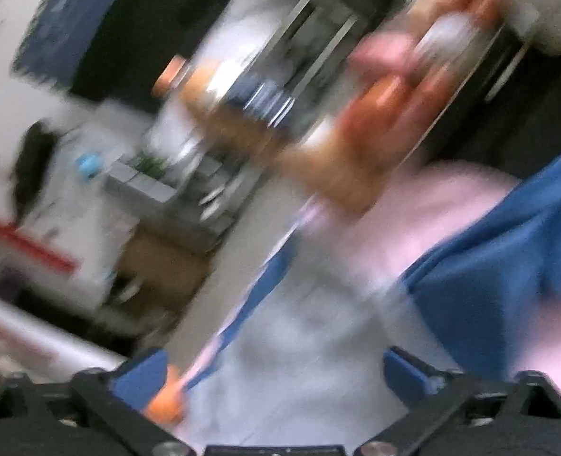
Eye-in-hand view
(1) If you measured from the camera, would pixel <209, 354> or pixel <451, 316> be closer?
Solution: pixel <451, 316>
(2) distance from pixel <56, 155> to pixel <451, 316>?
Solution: 256.2cm
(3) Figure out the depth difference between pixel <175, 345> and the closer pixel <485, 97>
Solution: 211.3cm
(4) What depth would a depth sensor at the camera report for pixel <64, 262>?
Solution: 258.7cm
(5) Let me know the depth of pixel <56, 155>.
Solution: 207.1cm
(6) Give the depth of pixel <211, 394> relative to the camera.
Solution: 57.4cm
